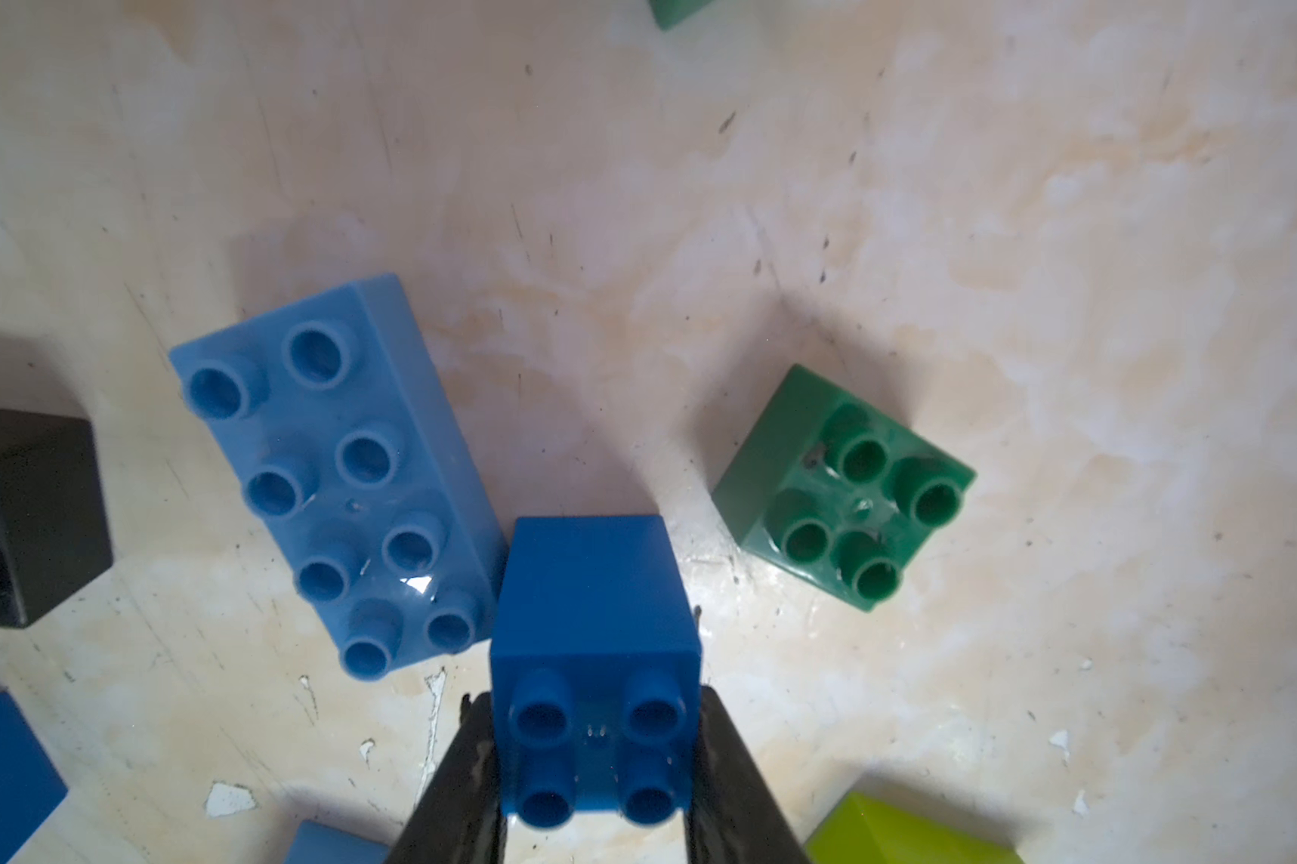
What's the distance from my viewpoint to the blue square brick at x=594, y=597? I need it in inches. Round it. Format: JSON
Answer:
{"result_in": 3}
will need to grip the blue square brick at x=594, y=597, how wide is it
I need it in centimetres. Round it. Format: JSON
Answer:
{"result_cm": 3}
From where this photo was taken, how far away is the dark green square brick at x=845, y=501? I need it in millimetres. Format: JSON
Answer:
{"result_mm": 88}
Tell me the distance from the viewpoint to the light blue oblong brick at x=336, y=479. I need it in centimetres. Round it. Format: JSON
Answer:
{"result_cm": 8}
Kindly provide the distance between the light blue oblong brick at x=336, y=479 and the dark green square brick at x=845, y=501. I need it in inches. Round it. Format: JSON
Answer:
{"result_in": 3}
